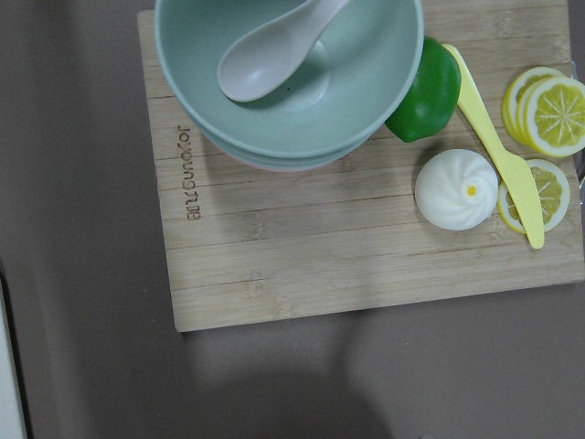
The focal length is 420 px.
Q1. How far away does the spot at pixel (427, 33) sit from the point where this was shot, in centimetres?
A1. 32.3 centimetres

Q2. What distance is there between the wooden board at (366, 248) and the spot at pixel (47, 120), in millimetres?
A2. 264 millimetres

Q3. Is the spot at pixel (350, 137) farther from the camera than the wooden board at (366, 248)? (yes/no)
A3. no

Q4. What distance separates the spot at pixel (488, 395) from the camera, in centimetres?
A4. 36.1 centimetres

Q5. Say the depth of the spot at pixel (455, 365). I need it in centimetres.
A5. 35.7 centimetres

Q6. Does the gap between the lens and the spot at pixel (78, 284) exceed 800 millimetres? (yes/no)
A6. no

